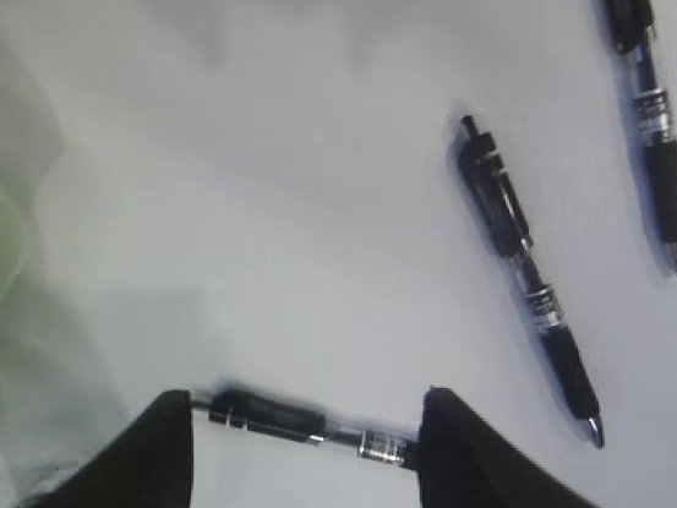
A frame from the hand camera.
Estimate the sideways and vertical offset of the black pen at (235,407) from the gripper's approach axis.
2.9 cm to the left, then 7.5 cm down.
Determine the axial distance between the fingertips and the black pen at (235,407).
Roughly 12.1 cm.
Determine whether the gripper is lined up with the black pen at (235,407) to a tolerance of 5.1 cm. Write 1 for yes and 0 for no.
0
